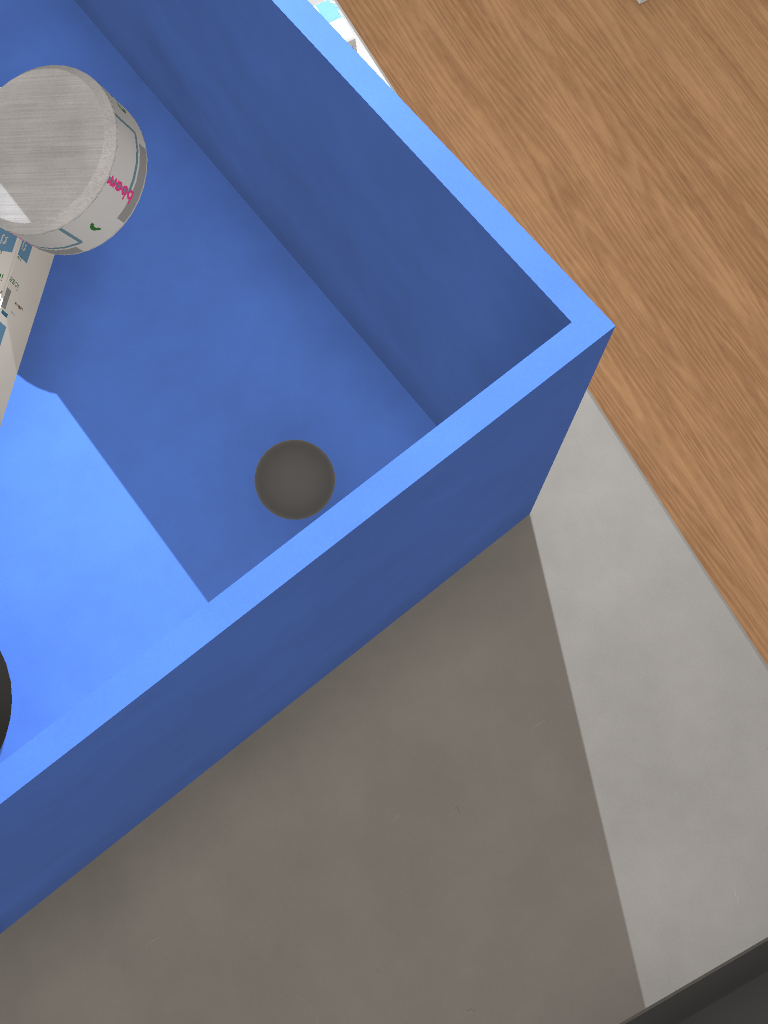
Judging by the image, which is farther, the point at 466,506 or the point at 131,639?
the point at 131,639

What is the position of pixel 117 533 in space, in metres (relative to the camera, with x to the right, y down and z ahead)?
(-0.139, 0.011, 0.441)

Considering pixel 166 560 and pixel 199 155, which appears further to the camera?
pixel 199 155

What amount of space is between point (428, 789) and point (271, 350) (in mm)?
241

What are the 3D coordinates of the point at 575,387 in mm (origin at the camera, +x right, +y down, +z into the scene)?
(56, -36, 247)

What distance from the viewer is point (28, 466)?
0.45 meters

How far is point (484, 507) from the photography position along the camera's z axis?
1.042 feet

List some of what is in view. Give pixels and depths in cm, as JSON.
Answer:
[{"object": "ball", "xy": [294, 479], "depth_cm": 40.0}]

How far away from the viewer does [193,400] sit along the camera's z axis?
0.45m

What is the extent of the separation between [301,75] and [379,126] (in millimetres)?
46

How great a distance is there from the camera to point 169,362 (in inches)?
18.12

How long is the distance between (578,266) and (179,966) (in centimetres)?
130.6

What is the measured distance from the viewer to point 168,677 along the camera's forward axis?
20.9 cm

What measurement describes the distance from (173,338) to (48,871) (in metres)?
0.27

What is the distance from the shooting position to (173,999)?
0.39 metres

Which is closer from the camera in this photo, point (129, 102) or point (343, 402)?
point (343, 402)

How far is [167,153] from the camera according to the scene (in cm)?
49.0

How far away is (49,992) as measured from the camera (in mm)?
396
